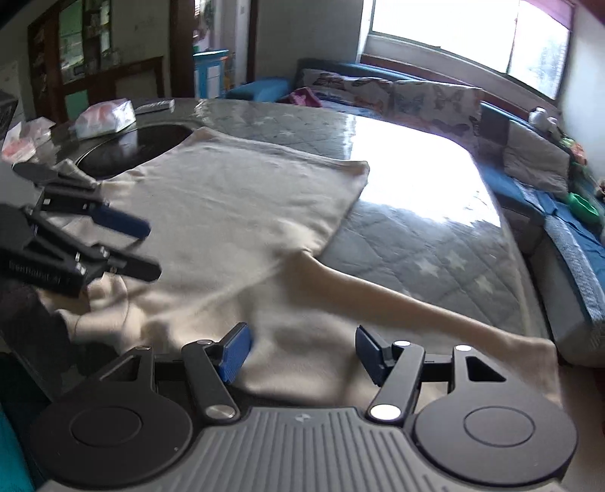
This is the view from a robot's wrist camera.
### Tell me how far it is between the surface at (305,224) and the surface at (97,338). No need to be exact.
0.20 m

### What's the distance to the surface at (236,45) from the camera position? No need to be exact.
3.21 m

### Can you tell how far the surface at (305,224) is from the camera? No need to be exact.
0.26 m

